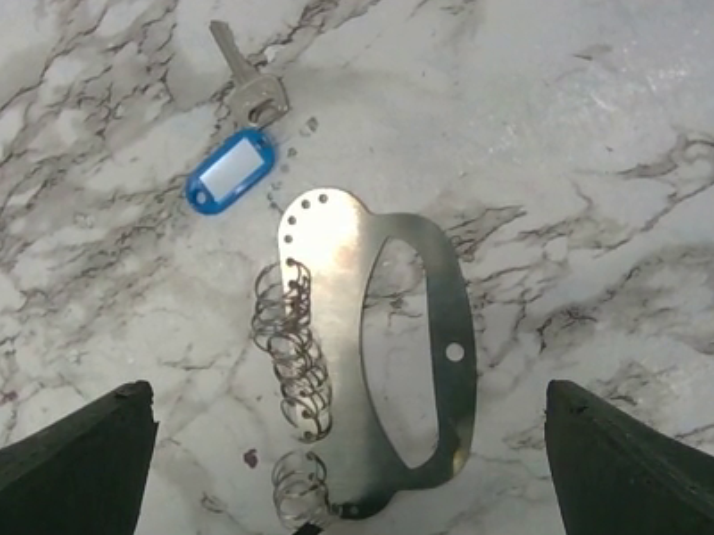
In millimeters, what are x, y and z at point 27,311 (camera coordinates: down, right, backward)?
(23, -168, -359)

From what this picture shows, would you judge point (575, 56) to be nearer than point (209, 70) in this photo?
Yes

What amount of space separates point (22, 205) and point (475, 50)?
0.764ft

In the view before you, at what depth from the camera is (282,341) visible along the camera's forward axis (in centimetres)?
32.3

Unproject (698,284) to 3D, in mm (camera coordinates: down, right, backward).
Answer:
(7, 137, -275)

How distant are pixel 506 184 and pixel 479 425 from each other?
4.11 inches

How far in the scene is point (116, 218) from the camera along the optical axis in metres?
0.341

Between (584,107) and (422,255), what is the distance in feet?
0.293

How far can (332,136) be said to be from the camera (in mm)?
310

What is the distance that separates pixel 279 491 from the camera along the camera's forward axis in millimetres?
329

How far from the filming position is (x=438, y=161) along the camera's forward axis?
29.9 centimetres

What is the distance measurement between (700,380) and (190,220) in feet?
0.768

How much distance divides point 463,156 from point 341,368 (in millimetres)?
108

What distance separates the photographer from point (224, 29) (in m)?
0.320

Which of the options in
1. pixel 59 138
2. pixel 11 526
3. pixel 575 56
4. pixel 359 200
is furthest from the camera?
pixel 59 138

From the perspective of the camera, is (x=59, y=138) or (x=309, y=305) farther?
(x=59, y=138)

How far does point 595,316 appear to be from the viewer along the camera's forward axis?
0.286 m

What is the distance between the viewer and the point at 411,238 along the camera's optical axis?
0.304 m

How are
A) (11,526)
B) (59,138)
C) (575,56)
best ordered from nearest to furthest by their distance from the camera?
1. (11,526)
2. (575,56)
3. (59,138)

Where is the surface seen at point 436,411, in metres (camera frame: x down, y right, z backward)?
(0.064, 0.035, -0.306)

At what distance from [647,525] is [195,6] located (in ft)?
0.985

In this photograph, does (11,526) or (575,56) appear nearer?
(11,526)

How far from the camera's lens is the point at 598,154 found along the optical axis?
0.926 feet
